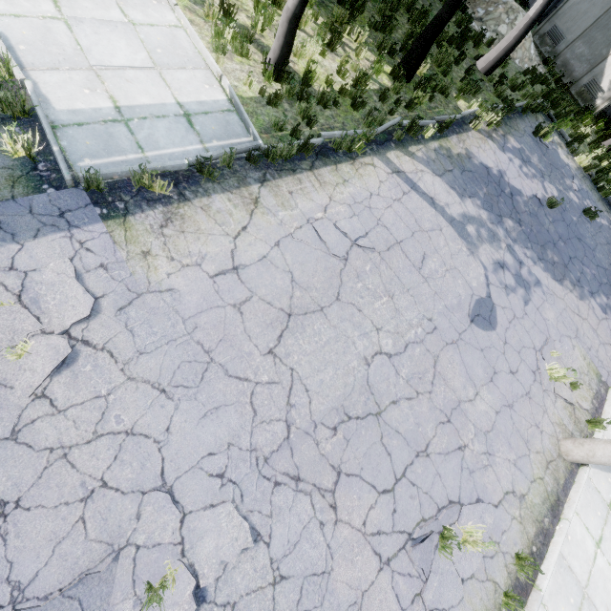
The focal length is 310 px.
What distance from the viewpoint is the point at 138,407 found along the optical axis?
363 centimetres

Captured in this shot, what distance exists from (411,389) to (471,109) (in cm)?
984

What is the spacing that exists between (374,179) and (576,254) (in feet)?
26.8

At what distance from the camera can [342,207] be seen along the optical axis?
6180 millimetres

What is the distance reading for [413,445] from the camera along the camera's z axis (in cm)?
507

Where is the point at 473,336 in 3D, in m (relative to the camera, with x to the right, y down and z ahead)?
(3.62, 0.67, 6.59)

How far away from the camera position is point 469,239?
7.75 metres

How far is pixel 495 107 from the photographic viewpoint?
10531 mm

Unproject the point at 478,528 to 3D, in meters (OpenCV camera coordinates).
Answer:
(2.85, 3.66, 5.02)

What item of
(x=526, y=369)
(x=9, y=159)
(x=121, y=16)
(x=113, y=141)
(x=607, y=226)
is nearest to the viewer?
(x=9, y=159)

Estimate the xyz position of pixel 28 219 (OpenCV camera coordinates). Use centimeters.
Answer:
(-343, -107, 377)

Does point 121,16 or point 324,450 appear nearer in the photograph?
point 324,450

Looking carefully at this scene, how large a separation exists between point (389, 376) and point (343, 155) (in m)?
4.80

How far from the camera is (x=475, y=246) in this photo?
25.5 feet

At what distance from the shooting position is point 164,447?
11.8 ft

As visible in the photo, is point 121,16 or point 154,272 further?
point 121,16

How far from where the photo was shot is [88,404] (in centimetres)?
343

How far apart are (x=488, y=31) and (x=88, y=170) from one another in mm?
17738

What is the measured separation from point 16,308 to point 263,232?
332cm

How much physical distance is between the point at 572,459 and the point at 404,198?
6701 millimetres

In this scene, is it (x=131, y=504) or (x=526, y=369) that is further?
(x=526, y=369)

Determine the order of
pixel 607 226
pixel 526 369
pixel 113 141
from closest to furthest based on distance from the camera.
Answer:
1. pixel 113 141
2. pixel 526 369
3. pixel 607 226

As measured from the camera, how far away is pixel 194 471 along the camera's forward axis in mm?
3654
